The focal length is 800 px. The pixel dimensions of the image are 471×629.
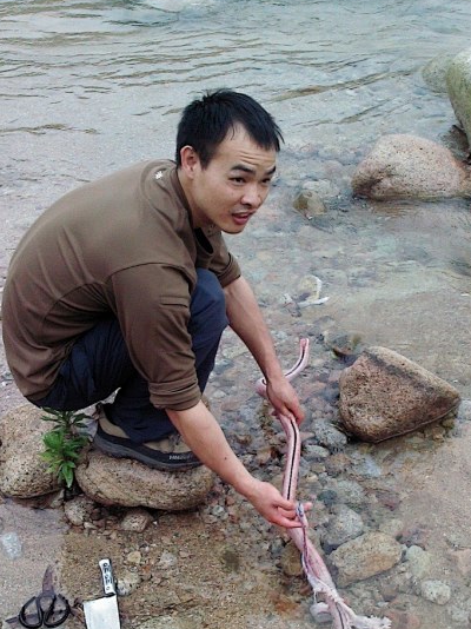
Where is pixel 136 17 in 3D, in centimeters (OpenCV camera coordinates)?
(-110, -328, 927)

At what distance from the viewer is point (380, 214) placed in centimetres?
529

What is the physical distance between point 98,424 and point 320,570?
3.51ft

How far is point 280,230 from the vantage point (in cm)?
516

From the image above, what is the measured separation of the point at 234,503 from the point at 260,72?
17.7 feet

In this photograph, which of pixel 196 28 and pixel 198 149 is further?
pixel 196 28

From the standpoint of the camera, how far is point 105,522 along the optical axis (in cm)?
315

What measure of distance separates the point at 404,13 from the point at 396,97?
2451mm

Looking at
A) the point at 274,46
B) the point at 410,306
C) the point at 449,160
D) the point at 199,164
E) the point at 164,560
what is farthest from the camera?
the point at 274,46

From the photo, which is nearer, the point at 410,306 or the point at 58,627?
the point at 58,627

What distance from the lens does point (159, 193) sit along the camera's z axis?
2.51 metres

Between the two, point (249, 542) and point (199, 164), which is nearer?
point (199, 164)

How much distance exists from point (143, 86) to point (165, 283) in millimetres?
5482

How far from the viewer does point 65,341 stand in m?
2.83

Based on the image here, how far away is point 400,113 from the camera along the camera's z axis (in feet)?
22.2

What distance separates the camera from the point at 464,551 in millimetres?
3014

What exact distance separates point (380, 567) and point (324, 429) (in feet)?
2.58

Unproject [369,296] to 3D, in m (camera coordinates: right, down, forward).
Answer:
(0.75, -0.10, 4.52)

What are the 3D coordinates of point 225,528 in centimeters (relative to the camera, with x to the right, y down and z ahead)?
(-4, 85, 314)

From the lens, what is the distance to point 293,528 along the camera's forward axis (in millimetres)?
2727

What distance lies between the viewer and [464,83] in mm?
6048

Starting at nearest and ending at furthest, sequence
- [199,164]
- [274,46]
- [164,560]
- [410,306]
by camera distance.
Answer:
[199,164] < [164,560] < [410,306] < [274,46]

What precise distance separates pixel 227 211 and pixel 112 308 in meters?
0.48
